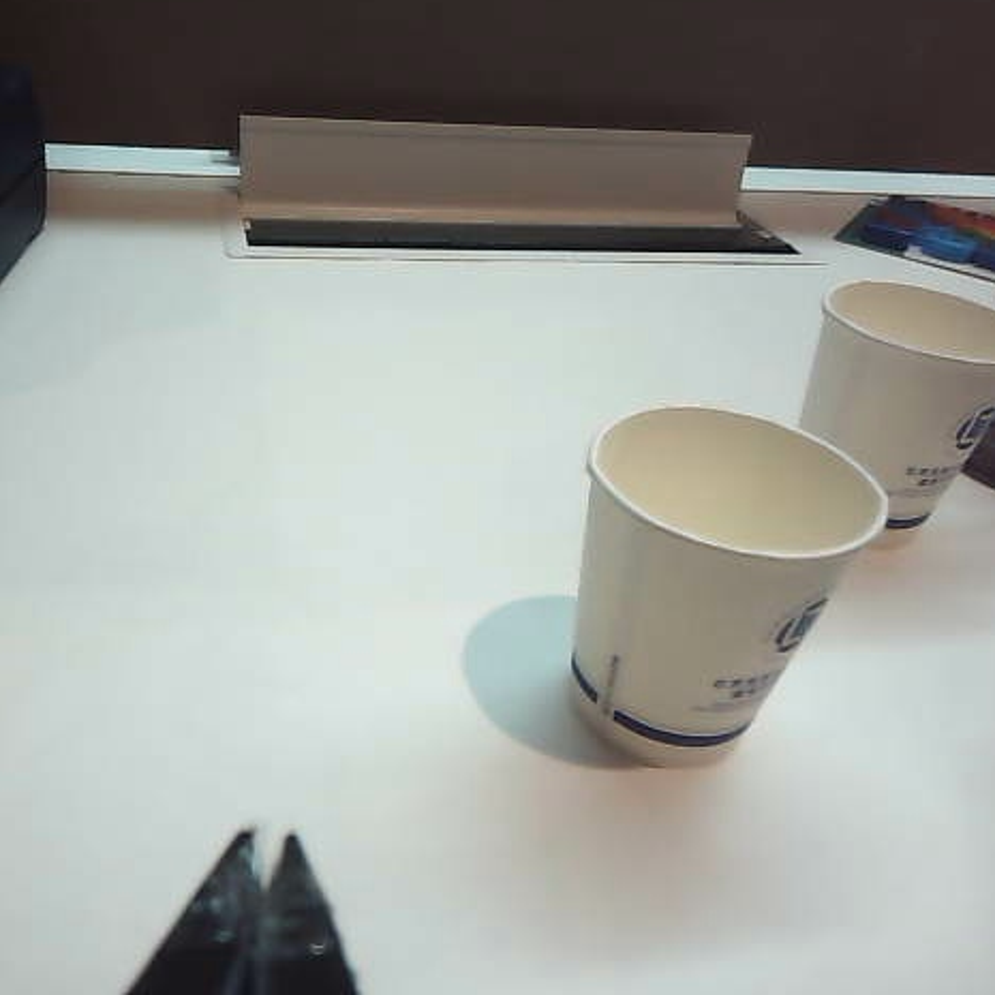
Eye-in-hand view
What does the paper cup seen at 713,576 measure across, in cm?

Approximately 6.6 cm.

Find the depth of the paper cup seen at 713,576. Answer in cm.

Approximately 23.4 cm.

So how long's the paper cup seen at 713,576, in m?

Approximately 0.102 m.

